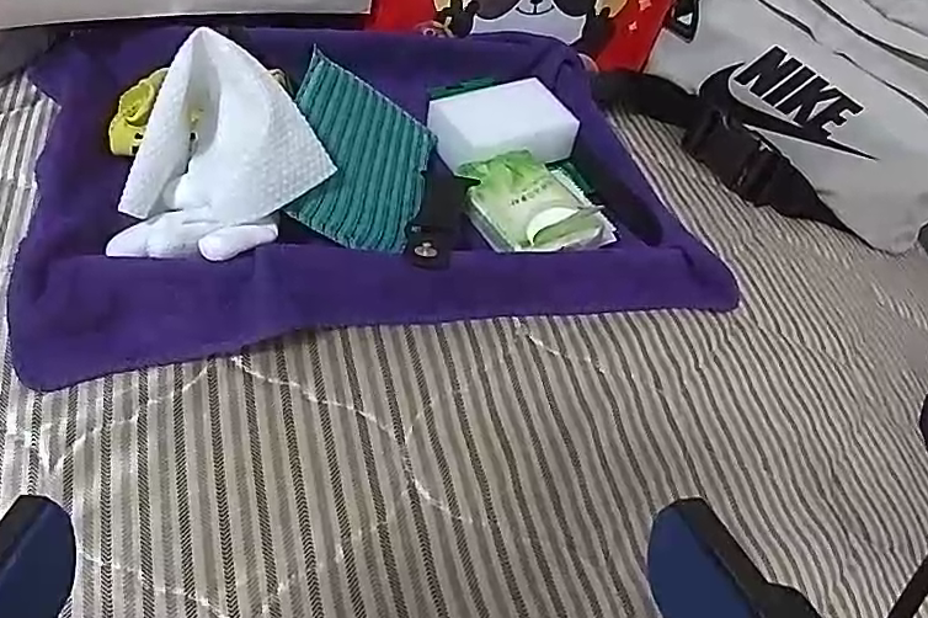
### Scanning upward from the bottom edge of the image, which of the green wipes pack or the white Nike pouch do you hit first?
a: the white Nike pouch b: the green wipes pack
b

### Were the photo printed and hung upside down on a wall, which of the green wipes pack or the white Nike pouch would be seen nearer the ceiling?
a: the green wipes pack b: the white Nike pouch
a

